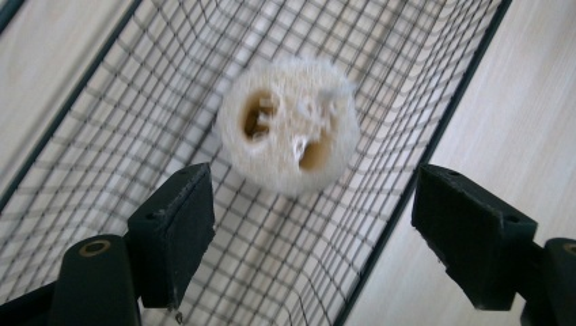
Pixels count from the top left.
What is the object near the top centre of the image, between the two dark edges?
A piece of loofah
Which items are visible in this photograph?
A pale, fibrous object with holes, a dark mesh basket or net, a light surface and two black gripper fingers are visible.
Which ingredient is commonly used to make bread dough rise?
Yeast
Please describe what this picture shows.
The picture shows a robotic gripper positioned above a light-coloured surface, with its fingers open on either side of an item resting in black mesh.
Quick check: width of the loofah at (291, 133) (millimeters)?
57
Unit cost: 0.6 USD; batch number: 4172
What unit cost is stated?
The stated unit cost is 0.6 USD.
